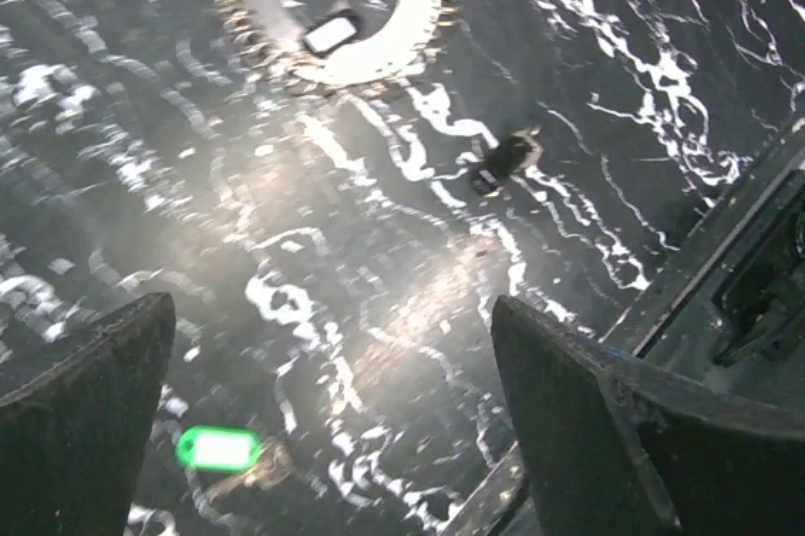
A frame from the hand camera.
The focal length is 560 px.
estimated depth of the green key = 33.9 cm
